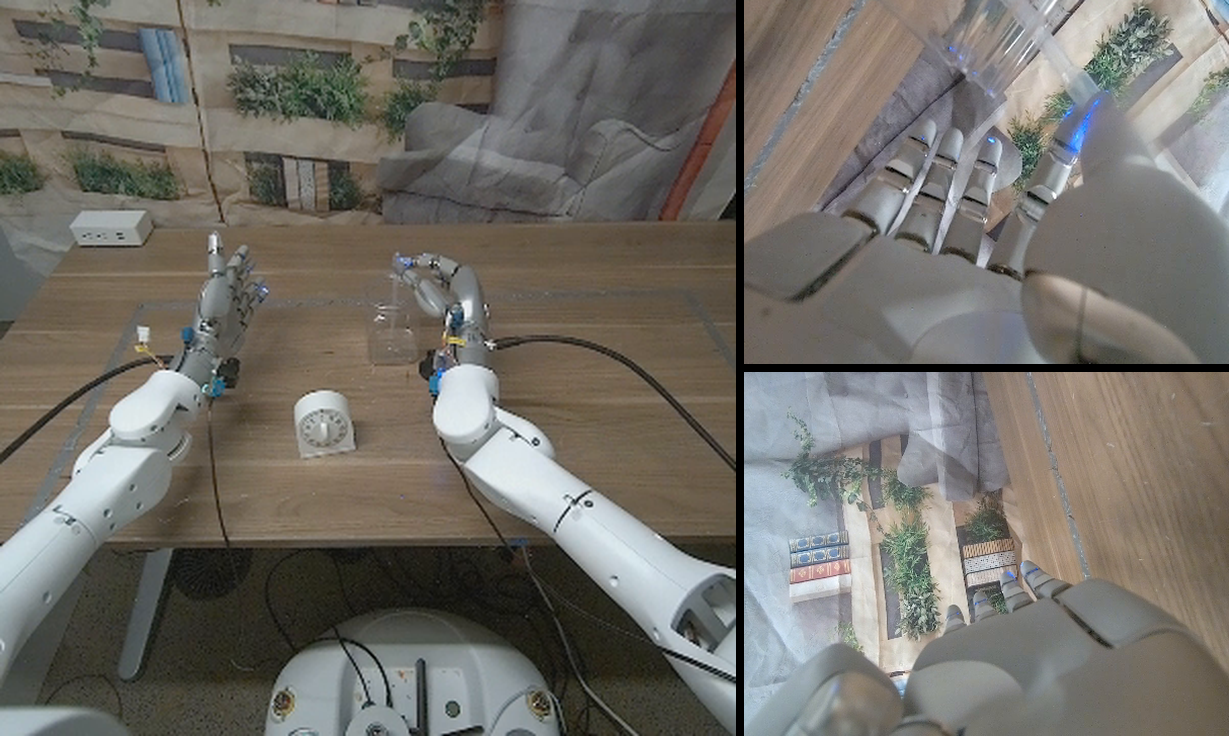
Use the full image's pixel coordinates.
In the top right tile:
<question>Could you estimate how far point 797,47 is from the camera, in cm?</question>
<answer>20.1 cm.</answer>
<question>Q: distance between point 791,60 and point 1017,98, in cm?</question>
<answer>35.7 cm.</answer>
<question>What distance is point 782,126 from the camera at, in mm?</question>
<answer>249 mm.</answer>
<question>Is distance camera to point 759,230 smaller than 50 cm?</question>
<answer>Yes.</answer>
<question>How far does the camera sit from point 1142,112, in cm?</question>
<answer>52.8 cm.</answer>
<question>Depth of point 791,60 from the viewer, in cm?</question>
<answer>20.4 cm.</answer>
